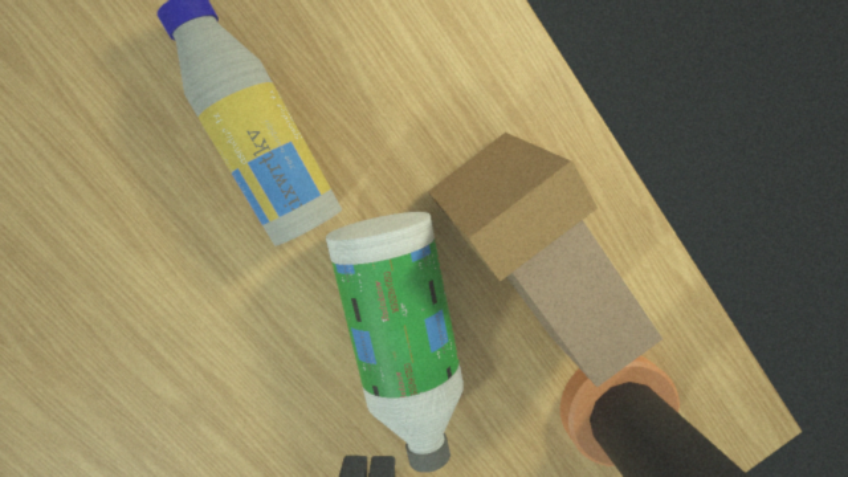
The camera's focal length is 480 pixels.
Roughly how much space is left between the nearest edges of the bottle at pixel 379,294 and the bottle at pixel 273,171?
9mm.
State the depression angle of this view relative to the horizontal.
77 deg.
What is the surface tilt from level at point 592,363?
1 deg.
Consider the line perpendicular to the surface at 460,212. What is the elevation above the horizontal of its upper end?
14 deg.
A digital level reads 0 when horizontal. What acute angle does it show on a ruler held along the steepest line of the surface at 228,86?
11 deg.
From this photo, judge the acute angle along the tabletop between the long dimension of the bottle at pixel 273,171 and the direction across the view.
63 deg.
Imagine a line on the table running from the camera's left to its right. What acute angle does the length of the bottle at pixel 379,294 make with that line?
79 deg.
